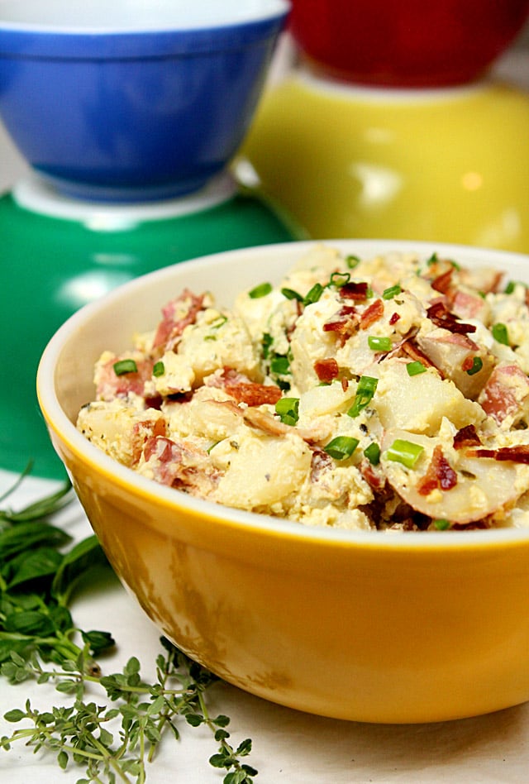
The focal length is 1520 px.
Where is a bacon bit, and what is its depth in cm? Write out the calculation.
Location: (245, 388)
Endpoints: (211, 377), (278, 399)
Size in pixels = √((278 - 211)² + (399 - 377)²) = 71 px
Real size ≈ 2.8 cm
Depth = focal length × real size / size in pixels = 1520 × 2.8 / 71 = 59.9 cm
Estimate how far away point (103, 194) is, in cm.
77.7
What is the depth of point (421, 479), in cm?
53.0
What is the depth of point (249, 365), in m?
0.61
